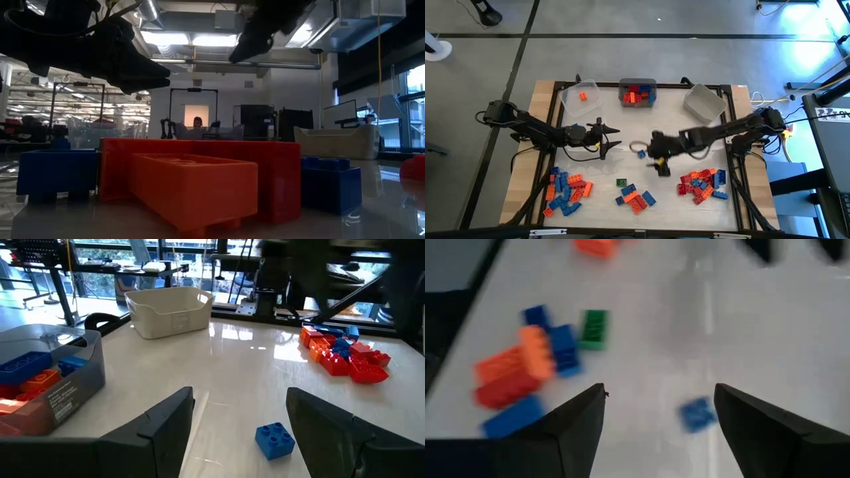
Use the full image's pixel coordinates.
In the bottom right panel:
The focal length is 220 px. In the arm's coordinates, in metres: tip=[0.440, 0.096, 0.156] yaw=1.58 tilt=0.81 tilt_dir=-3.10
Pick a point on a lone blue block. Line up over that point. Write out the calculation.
Lone blue block: pixel (697, 415)
Going straight down, the gripper lands at: (650, 431)
Error right in the picture ≈ 0.050 m
Error up in the picture ≈ 0.014 m
Picture right, in the arm's axes = (cos(yaw), sin(yaw)) = (cos(1.58), sin(1.58)) = (-0.009, 1.000)
Picture up, in the arm's axes = (-sin(yaw), cos(yaw)) = (-1.000, -0.009)
Move = error right · picture right + error up · picture up = 0.050 · (-0.009, 1.000) + 0.014 · (-1.000, -0.009) = (-0.014, 0.050) m
Goal = tip + move = (0.440, 0.096) + (-0.014, 0.050) = (0.426, 0.146) m
Length of the move = √((-0.014)² + 0.050²) = 0.052 m
Lined up before moving (within 0.02 m)? 0.052 ≥ 0.02, so no
